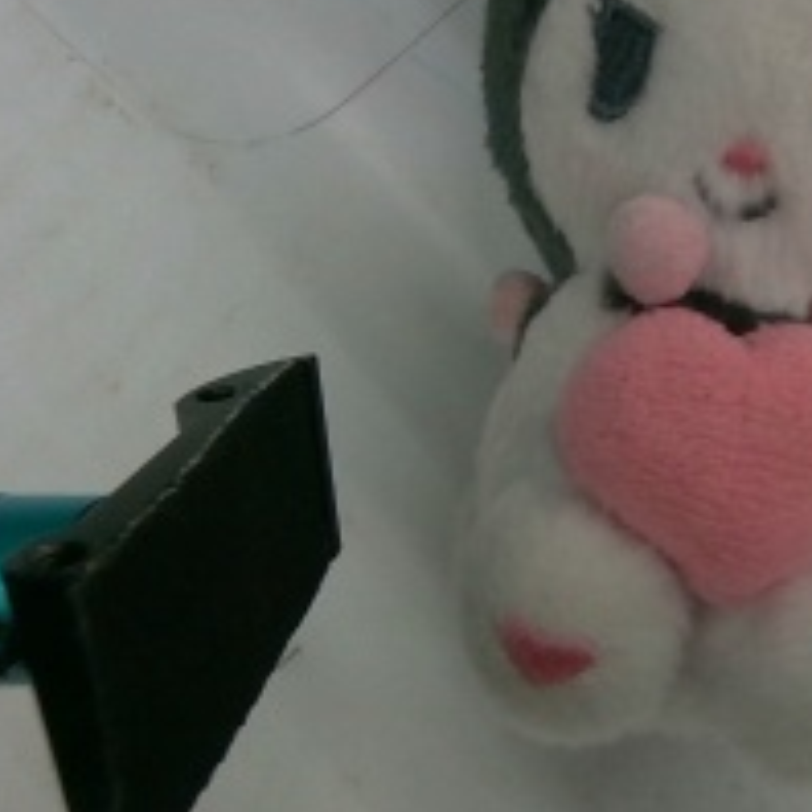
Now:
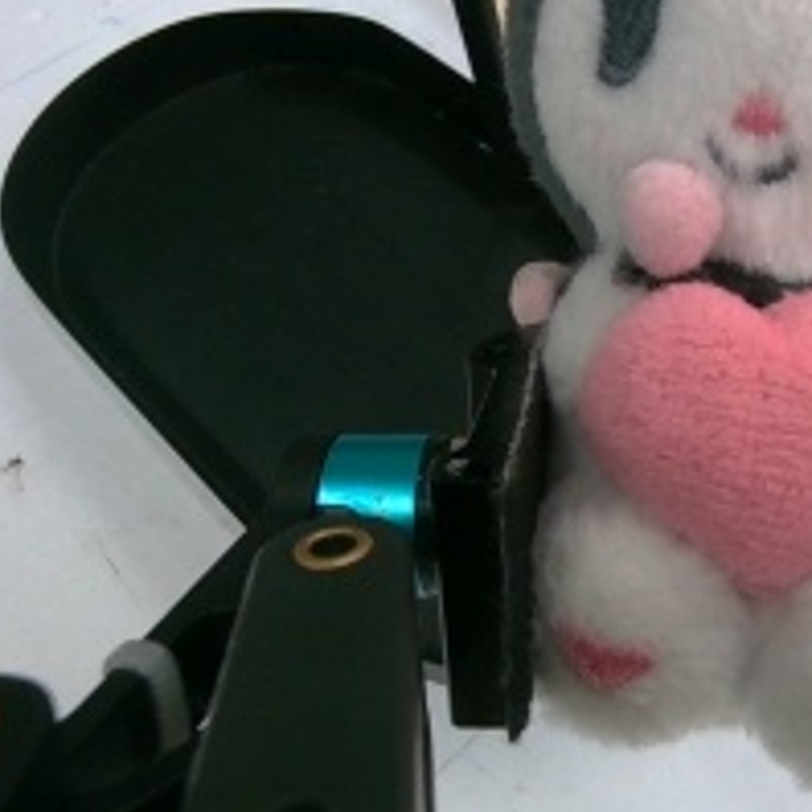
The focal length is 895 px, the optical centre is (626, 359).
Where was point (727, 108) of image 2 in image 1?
moved
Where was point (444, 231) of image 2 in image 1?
out of view
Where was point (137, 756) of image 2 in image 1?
on the gripper
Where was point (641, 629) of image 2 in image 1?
moved
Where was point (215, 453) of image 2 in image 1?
out of view
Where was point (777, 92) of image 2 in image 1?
moved
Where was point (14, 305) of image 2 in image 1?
out of view
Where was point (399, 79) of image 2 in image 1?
out of view
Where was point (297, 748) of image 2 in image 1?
on the gripper
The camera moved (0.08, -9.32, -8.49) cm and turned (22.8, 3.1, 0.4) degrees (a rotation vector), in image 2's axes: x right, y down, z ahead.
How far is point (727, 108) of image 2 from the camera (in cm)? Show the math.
Same point in image 1: it moved, so can't triangulate
Depth by eye ≈ 6.3 cm
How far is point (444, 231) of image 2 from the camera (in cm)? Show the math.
Same point in image 1: out of view, so can't triangulate
Depth by eye ≈ 32.5 cm
